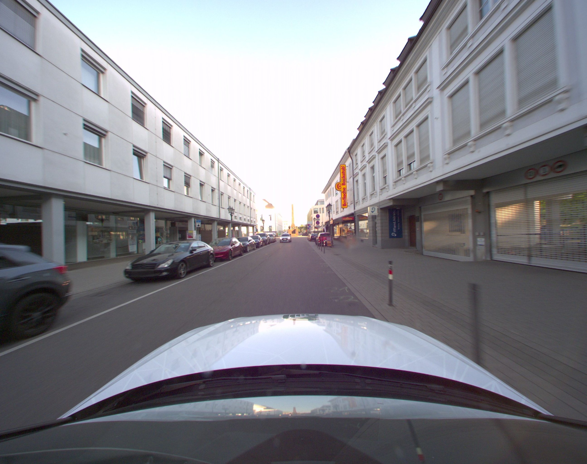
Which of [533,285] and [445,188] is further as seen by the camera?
[445,188]

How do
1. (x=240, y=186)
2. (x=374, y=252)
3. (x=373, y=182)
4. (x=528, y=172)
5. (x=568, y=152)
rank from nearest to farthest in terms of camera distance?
(x=568, y=152), (x=528, y=172), (x=374, y=252), (x=373, y=182), (x=240, y=186)

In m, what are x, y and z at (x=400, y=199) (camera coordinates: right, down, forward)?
(7.34, -2.22, 15.61)

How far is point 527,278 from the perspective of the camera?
20.4 feet

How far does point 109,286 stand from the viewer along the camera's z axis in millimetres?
7536

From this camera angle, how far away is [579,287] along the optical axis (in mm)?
5176

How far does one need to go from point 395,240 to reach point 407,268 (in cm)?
990

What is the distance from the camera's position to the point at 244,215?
43153 mm

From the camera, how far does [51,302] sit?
3.82 metres

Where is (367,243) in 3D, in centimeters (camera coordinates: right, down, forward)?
(689, 124, 2157)

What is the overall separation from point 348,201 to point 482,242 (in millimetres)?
19461

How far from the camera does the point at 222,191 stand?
100ft

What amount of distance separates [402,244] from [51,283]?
19.2m

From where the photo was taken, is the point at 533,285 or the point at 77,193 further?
the point at 77,193

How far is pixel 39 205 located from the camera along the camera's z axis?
11843mm

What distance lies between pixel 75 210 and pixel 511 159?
22.5m

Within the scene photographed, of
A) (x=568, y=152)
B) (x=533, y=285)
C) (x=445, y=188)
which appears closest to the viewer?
(x=533, y=285)

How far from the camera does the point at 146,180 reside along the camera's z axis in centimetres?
1548

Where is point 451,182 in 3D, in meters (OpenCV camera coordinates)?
(7.11, -2.20, 10.19)

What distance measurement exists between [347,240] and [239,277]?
2030cm

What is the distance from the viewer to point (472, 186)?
33.3ft

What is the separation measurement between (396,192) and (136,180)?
17.2 m
